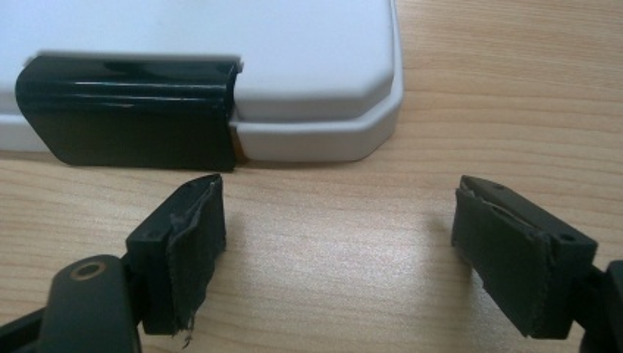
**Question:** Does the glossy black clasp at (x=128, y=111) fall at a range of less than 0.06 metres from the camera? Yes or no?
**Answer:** No.

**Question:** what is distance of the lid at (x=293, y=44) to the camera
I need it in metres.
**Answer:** 0.110 metres.

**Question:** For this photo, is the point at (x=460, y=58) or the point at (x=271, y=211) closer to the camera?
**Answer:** The point at (x=271, y=211).

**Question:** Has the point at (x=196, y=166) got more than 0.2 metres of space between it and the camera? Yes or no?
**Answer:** No.

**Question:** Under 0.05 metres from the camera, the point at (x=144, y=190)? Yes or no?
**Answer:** No.

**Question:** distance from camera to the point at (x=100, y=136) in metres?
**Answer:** 0.111 metres.

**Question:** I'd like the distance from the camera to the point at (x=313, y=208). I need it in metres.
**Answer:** 0.115 metres.

